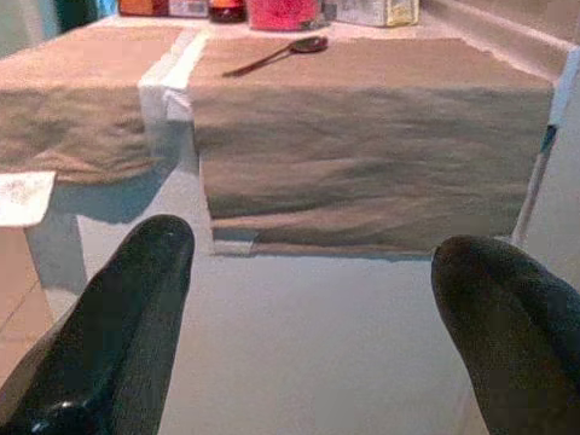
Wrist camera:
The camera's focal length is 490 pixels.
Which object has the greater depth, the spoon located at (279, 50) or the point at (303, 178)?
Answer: the spoon located at (279, 50)
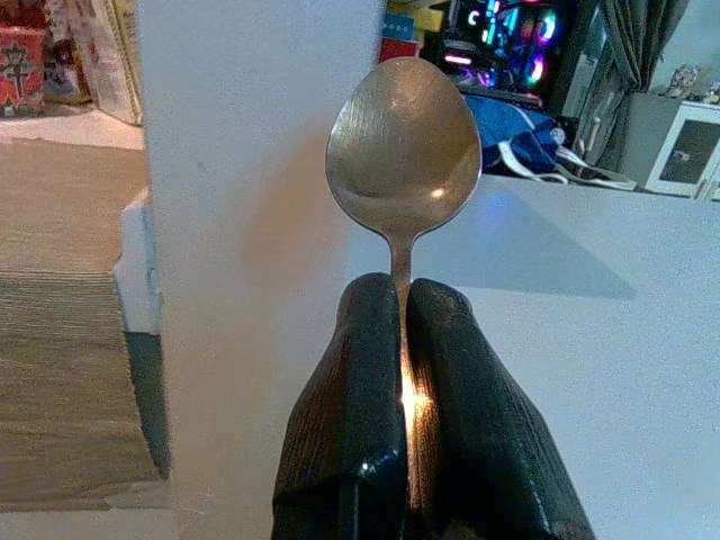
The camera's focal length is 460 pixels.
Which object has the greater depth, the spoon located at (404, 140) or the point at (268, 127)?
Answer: the point at (268, 127)
